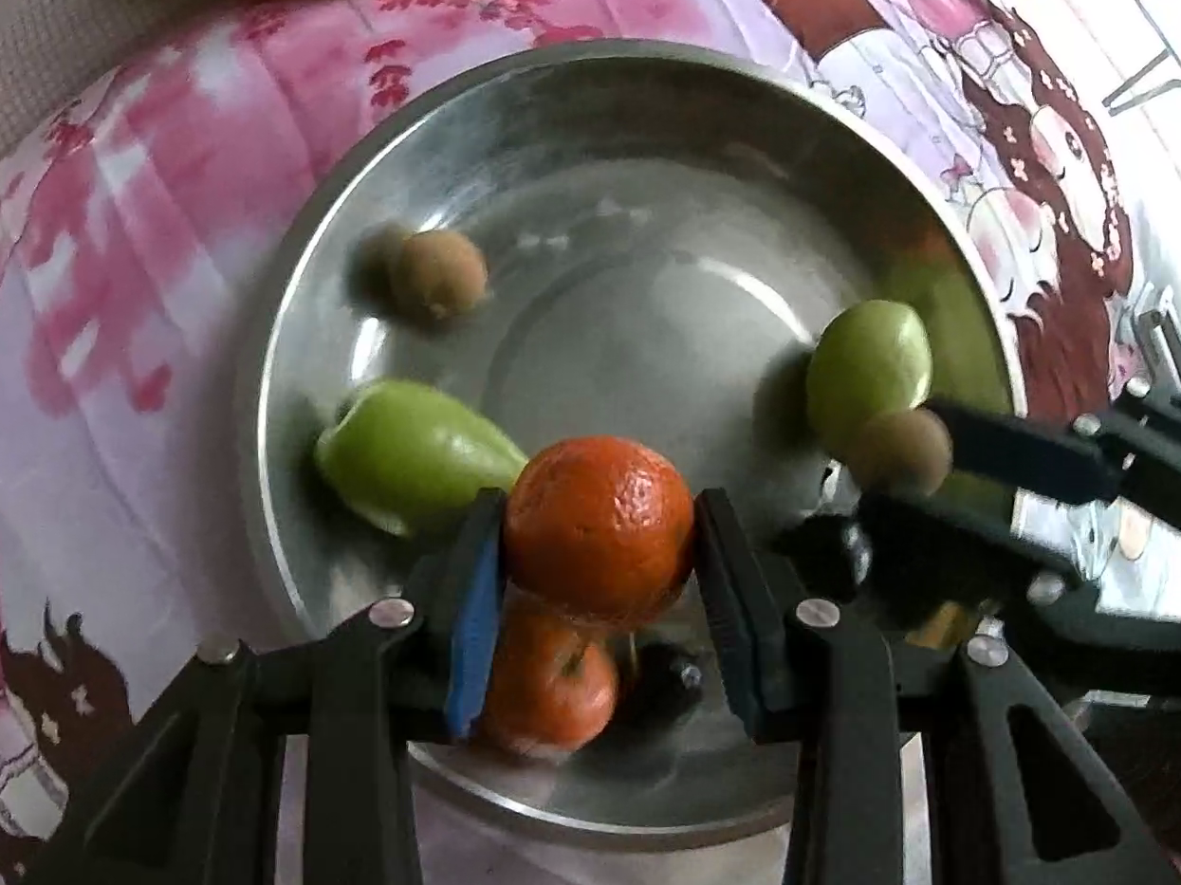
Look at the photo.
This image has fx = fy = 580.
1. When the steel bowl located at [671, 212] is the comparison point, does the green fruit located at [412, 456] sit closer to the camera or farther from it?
closer
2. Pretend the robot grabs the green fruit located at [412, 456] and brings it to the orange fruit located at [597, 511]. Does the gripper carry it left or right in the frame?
right
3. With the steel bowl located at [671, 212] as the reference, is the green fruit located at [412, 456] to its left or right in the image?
left
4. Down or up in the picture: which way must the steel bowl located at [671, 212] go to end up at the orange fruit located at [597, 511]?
down
